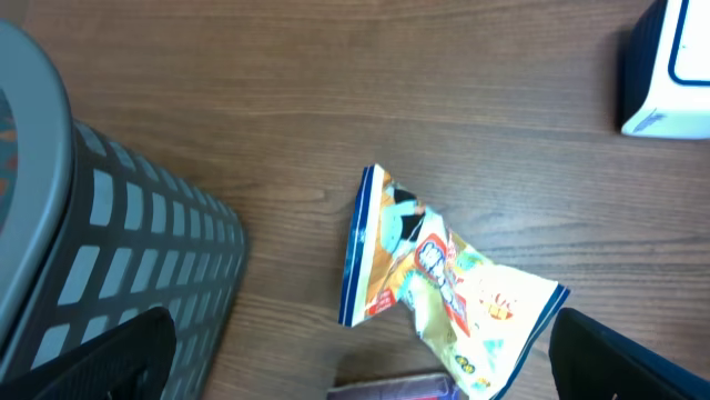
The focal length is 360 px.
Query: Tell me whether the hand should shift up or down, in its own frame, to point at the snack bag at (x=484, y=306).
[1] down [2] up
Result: [1] down
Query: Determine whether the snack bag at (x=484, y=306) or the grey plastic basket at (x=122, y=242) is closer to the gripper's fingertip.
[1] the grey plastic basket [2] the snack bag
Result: [1] the grey plastic basket
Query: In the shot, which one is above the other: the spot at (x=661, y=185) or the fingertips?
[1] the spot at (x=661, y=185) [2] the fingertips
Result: [1] the spot at (x=661, y=185)
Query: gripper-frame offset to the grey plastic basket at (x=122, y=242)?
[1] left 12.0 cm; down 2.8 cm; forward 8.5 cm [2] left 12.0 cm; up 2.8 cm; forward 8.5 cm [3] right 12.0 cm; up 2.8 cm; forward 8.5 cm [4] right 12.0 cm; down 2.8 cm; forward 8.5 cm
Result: [1] left 12.0 cm; down 2.8 cm; forward 8.5 cm
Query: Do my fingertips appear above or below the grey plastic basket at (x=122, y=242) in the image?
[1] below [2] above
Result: [1] below
